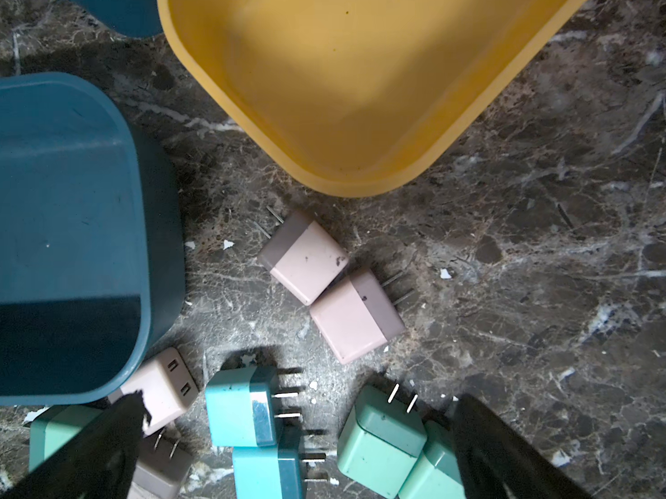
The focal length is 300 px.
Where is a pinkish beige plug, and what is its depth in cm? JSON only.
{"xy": [354, 315], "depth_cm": 18.3}
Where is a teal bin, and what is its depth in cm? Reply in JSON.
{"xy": [26, 255], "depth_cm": 23.5}
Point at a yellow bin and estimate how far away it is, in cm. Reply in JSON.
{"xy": [354, 57], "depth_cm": 20.1}
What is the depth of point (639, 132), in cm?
18.5
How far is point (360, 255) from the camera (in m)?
0.207
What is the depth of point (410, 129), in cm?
19.7
